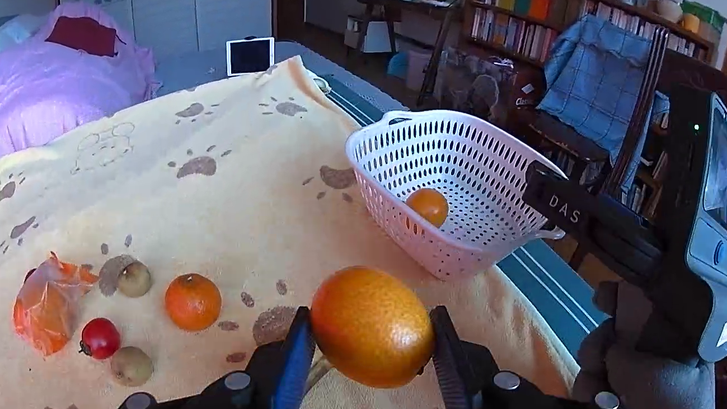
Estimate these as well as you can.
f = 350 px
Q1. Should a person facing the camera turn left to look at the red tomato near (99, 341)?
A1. No.

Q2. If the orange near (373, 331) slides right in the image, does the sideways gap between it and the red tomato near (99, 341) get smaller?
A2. No.

